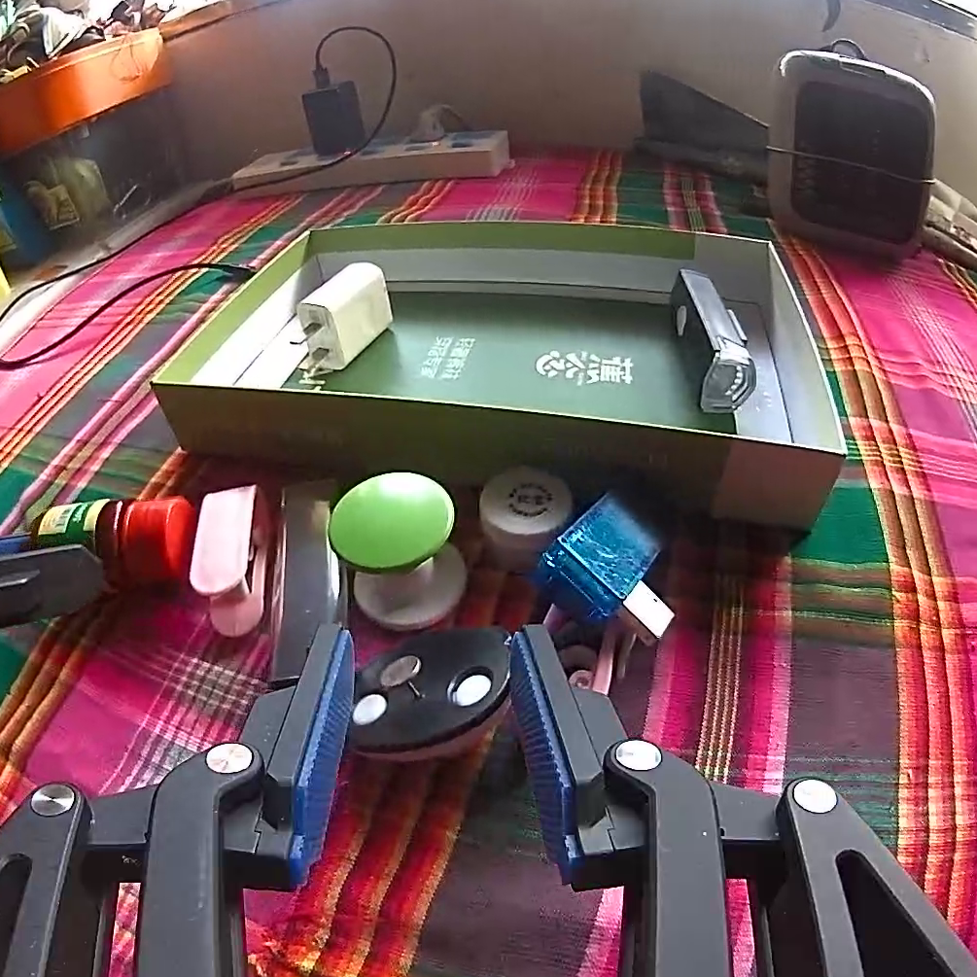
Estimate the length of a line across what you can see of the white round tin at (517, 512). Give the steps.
Real span: about 2.9 cm
Edge pixels: (489, 549), (550, 472)
Apparent span = sqrt((550 - 489)^2 + (549 - 472)^2) = 98 px
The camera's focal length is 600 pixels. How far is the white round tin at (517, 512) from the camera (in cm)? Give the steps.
Depth = focal length * real span / apparent span = 600 * 2.9 / 98 = 17.8 cm
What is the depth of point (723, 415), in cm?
20.6
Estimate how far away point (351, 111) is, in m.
0.47
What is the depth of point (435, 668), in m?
0.14
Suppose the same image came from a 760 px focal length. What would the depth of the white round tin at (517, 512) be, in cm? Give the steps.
Depth = focal length * real span / apparent span = 760 * 2.9 / 98 = 22.5 cm
